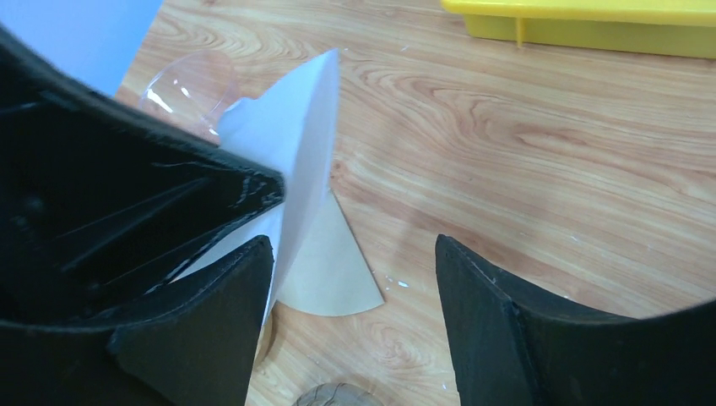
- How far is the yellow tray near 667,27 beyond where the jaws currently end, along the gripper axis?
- approximately 14.5 cm
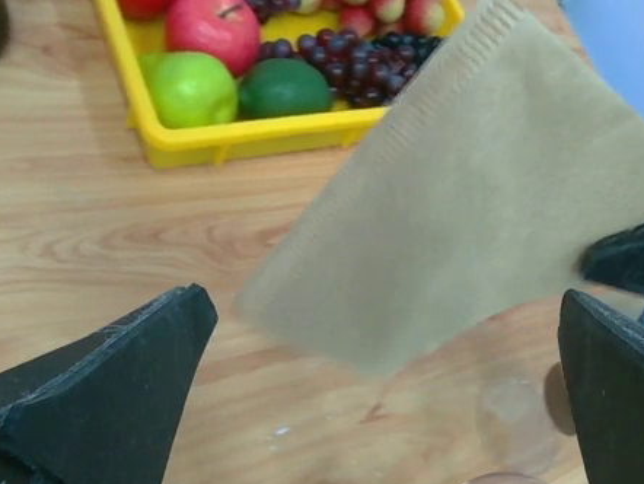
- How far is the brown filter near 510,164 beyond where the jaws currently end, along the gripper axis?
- approximately 3.4 cm
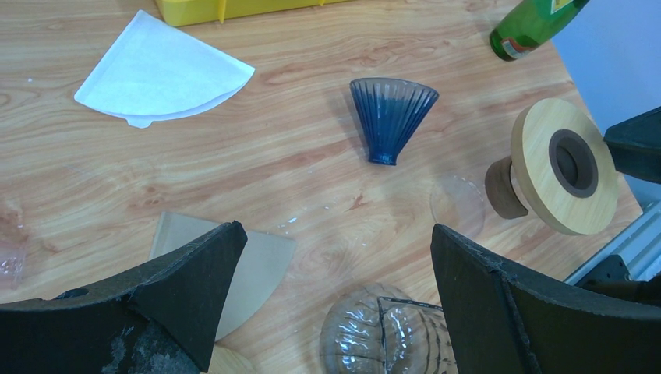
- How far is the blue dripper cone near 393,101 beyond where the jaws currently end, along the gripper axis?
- approximately 19.5 cm
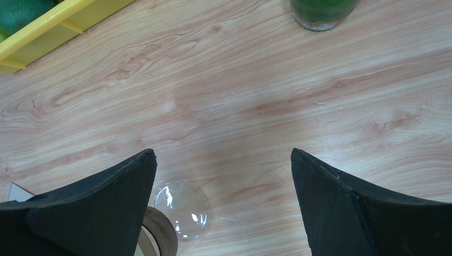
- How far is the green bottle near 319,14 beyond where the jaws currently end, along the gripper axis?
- approximately 12.5 cm
